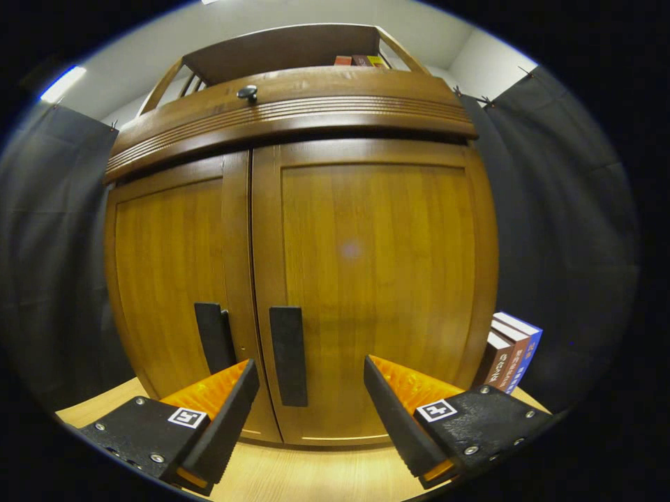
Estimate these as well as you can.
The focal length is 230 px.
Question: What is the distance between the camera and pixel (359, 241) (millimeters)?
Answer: 230

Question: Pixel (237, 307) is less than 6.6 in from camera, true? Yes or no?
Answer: no

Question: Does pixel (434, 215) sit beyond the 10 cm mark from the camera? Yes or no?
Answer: yes

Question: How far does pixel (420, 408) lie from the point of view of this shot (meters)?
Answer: 0.068

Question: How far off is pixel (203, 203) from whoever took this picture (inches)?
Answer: 8.8

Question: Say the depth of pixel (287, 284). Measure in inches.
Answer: 9.1

